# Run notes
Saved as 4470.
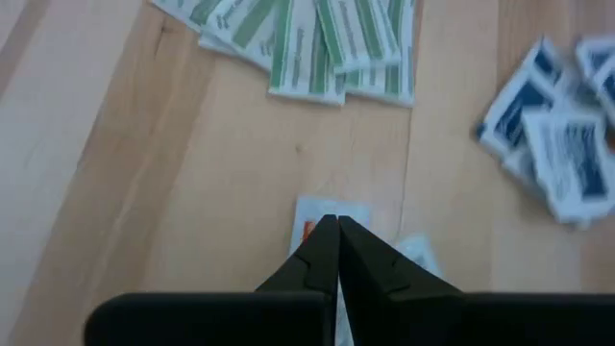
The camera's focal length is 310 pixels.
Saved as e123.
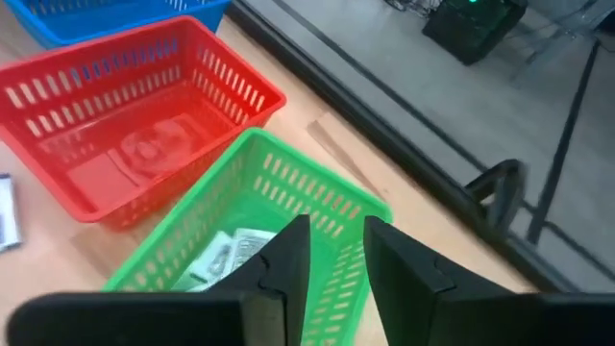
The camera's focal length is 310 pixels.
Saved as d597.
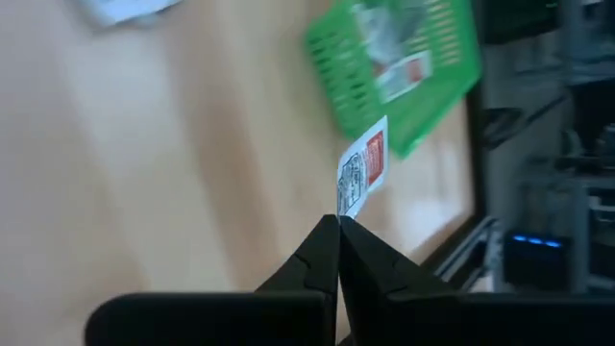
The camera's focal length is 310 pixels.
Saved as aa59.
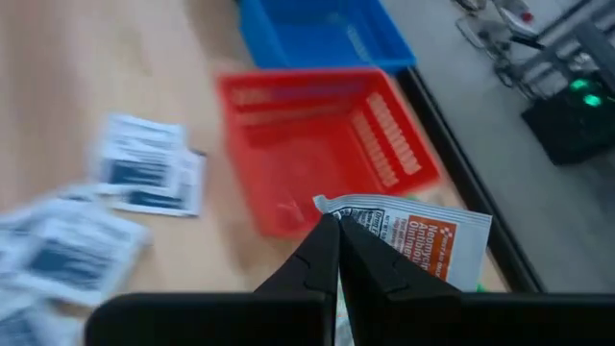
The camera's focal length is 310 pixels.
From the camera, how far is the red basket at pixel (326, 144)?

283 millimeters

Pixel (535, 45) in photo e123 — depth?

2491 millimeters

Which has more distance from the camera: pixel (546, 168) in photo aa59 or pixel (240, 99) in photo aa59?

pixel (546, 168) in photo aa59

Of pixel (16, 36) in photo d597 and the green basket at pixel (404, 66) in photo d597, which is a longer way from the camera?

the green basket at pixel (404, 66) in photo d597

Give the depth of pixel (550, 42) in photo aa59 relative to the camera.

2606 millimeters

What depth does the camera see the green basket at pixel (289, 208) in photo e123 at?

236 millimeters

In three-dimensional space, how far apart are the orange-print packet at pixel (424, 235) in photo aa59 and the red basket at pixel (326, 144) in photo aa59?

169 millimeters

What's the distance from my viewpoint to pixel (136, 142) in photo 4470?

129 millimeters

